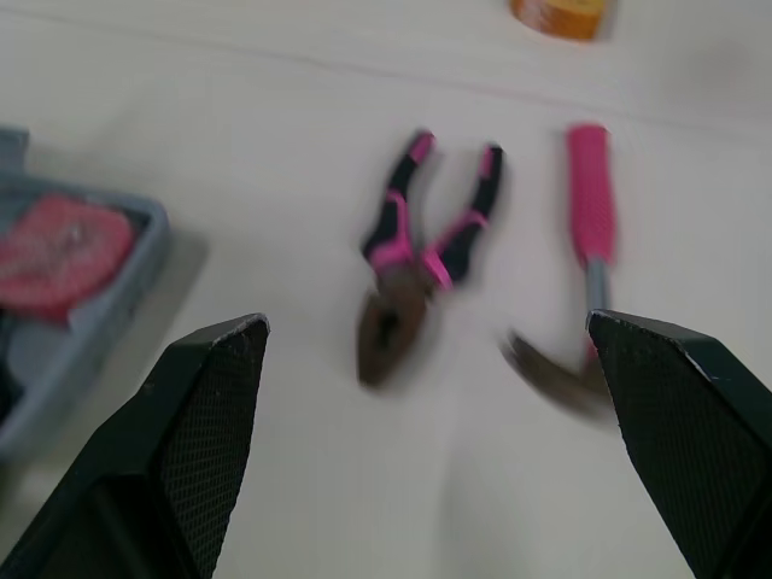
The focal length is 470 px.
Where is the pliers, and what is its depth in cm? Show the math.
Pixel: (408, 280)
Edge pixels: (366, 239), (464, 278)
Size in pixels = √((464 - 366)² + (278 - 239)²) = 105 px
Real size ≈ 4.8 cm
Distance = focal length · real size / size in pixels = 470 · 4.8 / 105 = 21.5 cm
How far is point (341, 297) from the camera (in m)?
0.208
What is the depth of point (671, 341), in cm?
7.5
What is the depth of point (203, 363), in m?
0.070
